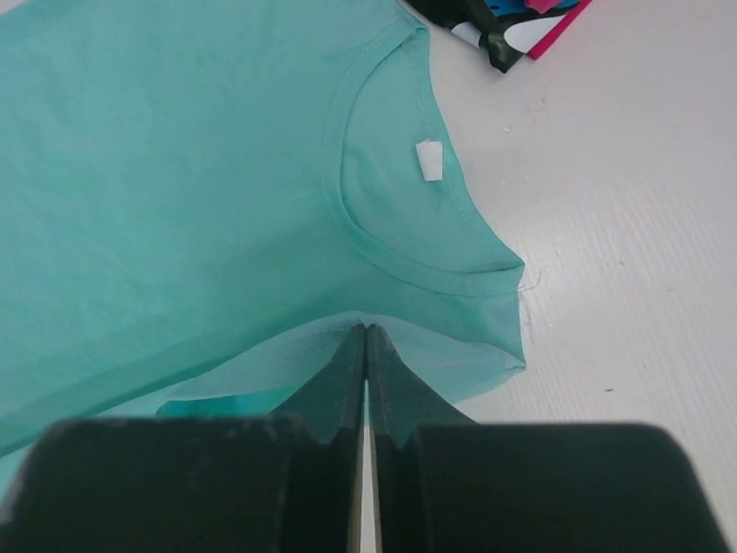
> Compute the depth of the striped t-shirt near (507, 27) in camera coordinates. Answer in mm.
264 millimeters
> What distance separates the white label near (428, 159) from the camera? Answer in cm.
30 centimeters
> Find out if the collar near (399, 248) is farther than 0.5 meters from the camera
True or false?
false
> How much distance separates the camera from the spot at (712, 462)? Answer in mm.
290 millimeters
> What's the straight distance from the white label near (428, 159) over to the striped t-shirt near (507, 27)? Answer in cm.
9 centimeters
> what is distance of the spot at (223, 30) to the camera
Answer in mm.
308 millimeters
